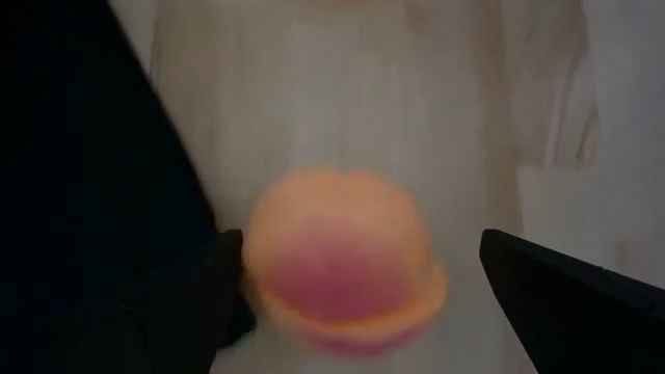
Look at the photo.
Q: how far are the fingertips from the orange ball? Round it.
2cm

